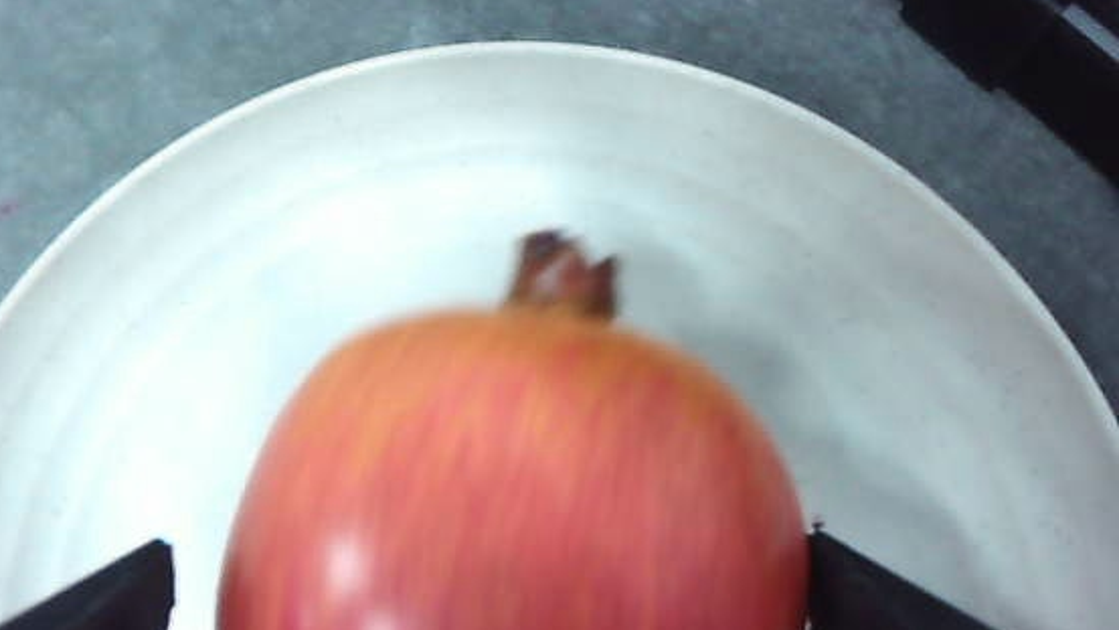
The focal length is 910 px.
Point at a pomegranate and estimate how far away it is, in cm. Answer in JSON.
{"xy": [519, 562], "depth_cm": 8.9}
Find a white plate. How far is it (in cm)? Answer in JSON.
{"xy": [371, 189], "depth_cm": 17.1}
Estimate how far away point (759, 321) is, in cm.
16.8
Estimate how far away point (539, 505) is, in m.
0.092
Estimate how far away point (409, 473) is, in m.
0.095
